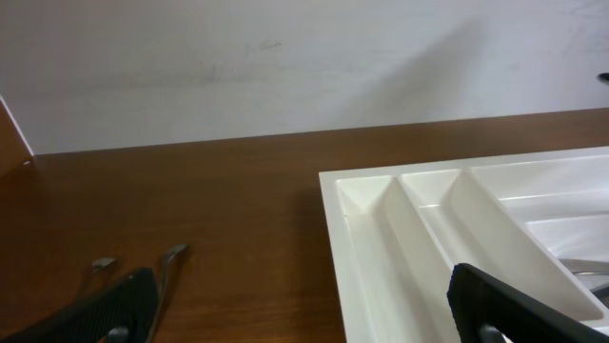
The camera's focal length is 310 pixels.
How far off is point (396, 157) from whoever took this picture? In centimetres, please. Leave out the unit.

50.4

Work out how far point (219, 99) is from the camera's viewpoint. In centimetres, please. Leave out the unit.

58.7

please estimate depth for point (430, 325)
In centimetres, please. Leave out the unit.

25.8

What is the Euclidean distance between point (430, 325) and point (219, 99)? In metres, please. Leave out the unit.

0.502

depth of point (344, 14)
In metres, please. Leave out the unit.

0.525

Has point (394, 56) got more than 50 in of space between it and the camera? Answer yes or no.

no

